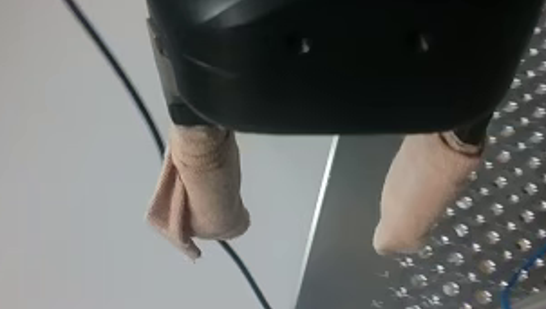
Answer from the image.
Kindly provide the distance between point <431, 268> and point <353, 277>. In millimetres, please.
They're about 50 mm apart.
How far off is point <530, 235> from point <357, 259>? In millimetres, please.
Looks like 115 mm.
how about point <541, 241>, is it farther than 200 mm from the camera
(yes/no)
yes
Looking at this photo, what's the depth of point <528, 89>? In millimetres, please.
Point <528, 89> sits about 400 mm away.
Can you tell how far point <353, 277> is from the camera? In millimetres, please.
Close to 348 mm.
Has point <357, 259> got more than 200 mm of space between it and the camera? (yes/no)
yes
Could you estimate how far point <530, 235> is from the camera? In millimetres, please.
The camera is 355 mm from point <530, 235>.
